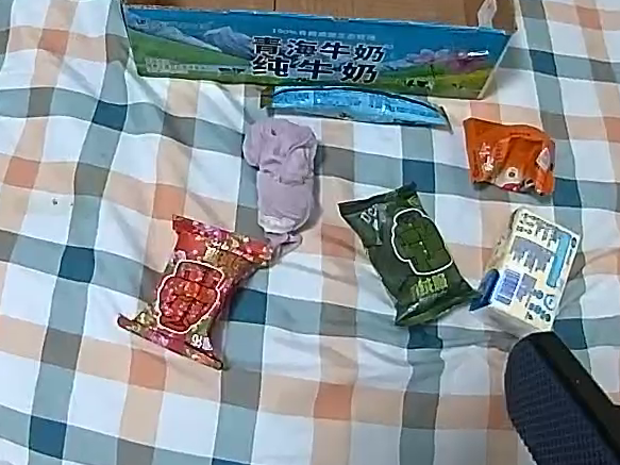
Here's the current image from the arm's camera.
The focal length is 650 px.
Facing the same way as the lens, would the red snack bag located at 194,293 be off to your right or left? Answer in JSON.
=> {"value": "left"}
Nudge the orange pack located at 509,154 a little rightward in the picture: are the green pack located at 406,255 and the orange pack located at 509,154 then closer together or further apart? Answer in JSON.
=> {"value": "further apart"}
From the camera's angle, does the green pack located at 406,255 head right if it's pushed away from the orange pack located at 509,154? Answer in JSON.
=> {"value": "no"}
